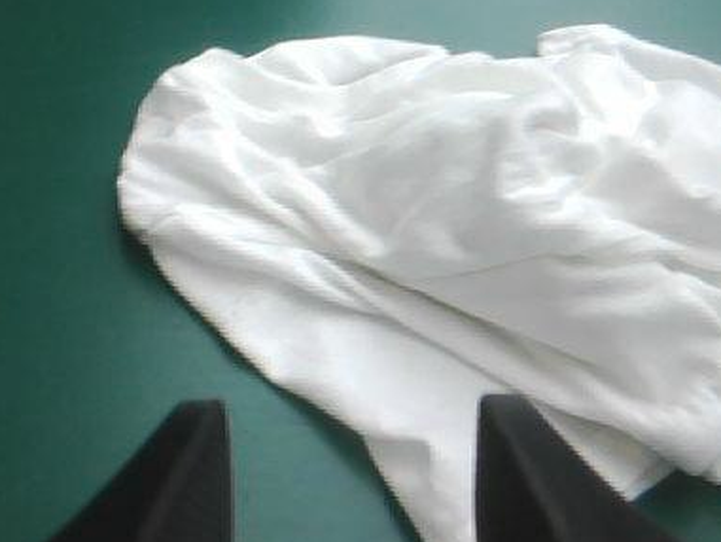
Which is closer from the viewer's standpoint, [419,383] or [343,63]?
[419,383]

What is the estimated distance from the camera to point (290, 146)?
1.282 feet

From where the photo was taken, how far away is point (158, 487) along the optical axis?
93 mm

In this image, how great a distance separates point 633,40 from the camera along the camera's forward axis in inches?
17.66

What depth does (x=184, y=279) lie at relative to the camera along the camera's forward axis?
0.33 metres

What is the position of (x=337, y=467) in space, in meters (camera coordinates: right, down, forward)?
(-0.007, 0.061, 0.294)

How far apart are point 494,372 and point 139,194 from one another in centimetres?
14.8

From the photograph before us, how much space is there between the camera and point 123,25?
0.45 metres

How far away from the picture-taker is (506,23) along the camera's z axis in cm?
48.2

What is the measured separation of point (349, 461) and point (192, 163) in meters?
0.14

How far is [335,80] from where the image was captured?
43.0cm

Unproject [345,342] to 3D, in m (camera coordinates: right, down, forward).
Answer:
(-0.005, 0.024, 0.322)

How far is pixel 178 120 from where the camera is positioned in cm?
39.3

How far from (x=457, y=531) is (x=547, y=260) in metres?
0.10

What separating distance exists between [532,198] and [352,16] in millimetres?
188

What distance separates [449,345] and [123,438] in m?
0.11

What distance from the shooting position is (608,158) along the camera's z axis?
1.145 feet

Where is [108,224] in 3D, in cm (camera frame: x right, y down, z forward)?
(-9.5, -1.8, 35.3)

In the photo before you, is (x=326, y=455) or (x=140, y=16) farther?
(x=140, y=16)

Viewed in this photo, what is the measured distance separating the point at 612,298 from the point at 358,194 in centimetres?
10.5
